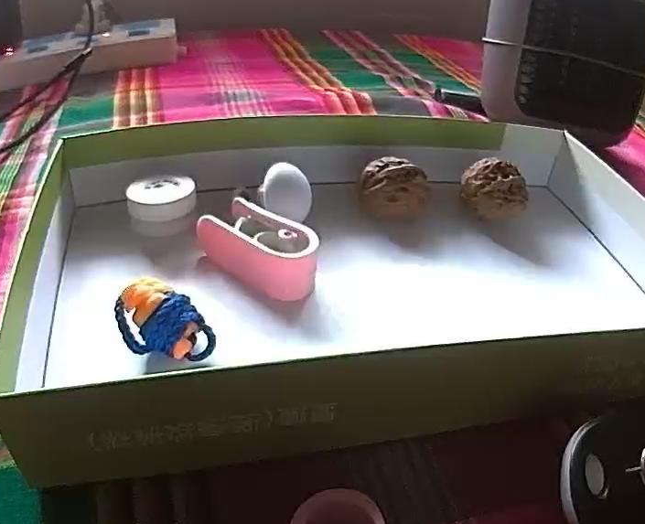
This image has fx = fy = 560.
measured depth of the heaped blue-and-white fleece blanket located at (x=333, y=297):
not found
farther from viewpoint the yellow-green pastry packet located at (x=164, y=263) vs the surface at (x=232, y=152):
not in this picture
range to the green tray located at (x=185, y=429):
12.2 cm
